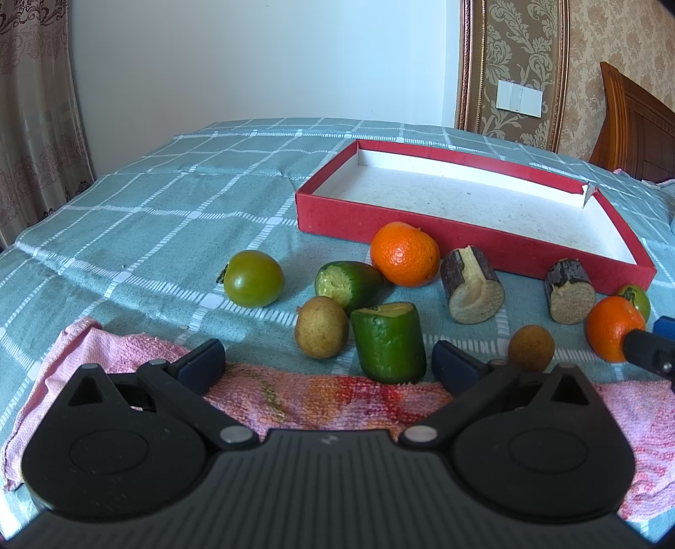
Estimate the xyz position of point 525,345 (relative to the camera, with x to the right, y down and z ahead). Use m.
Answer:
(0.098, 0.039, 0.132)

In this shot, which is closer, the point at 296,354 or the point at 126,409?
the point at 126,409

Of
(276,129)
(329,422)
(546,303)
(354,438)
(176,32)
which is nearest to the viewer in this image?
(354,438)

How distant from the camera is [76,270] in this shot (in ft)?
0.701

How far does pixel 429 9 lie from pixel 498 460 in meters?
1.006

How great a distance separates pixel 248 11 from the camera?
639 mm

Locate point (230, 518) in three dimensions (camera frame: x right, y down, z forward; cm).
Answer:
(-1.6, 4.0, 3.6)

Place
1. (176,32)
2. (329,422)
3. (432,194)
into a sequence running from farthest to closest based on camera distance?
(176,32), (432,194), (329,422)

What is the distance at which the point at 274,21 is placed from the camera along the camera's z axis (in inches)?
26.18

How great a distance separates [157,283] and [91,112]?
101.9 centimetres

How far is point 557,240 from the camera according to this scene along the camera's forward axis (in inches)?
9.56

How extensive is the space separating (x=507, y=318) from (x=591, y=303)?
2.47 inches

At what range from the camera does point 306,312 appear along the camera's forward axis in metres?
0.147

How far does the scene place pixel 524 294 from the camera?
186 mm

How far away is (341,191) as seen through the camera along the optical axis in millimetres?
312

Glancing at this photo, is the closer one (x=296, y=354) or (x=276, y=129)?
(x=296, y=354)

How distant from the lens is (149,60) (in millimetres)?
683

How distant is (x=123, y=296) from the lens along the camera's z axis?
190 millimetres

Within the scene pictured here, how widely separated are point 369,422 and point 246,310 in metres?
0.103

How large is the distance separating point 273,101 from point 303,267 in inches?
30.44

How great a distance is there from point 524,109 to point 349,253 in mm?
893

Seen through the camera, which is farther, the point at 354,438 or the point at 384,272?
the point at 384,272

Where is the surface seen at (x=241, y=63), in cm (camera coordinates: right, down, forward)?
(-24.8, -57.7, 73.3)
